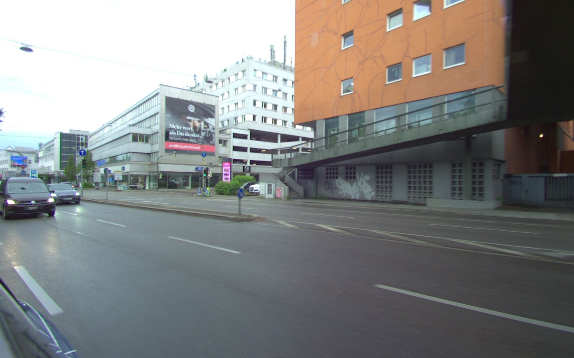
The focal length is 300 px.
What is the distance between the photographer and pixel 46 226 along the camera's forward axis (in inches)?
409

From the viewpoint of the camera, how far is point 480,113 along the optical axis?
607 inches

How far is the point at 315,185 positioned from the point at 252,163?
48649mm

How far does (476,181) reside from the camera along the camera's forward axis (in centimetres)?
1870

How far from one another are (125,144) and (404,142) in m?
55.4

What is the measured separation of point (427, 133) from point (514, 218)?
6273mm

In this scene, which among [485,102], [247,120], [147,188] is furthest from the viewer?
[247,120]

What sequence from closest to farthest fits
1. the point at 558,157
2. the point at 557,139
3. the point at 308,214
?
the point at 308,214 → the point at 558,157 → the point at 557,139

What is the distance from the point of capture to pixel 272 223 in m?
10.5

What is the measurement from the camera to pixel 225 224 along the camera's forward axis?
409 inches

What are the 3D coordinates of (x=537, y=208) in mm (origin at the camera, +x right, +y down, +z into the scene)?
(15867, 1846, 18542)

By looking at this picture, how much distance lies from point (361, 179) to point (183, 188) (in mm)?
44605

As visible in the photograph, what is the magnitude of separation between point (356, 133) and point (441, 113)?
6977mm

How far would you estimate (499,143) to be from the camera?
18724 mm

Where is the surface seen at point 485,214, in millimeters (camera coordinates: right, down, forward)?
(10101, 1782, 14864)

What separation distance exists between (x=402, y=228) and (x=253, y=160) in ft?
192

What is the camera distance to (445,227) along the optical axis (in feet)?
31.9

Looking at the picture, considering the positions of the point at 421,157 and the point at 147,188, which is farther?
the point at 147,188

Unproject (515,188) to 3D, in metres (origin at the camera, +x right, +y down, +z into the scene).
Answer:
(15.16, 0.66, 19.38)

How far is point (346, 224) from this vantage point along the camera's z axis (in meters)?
10.2

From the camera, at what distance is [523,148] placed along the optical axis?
23312 millimetres

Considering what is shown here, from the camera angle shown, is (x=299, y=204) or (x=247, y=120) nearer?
(x=299, y=204)

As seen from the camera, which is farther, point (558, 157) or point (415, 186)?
point (558, 157)
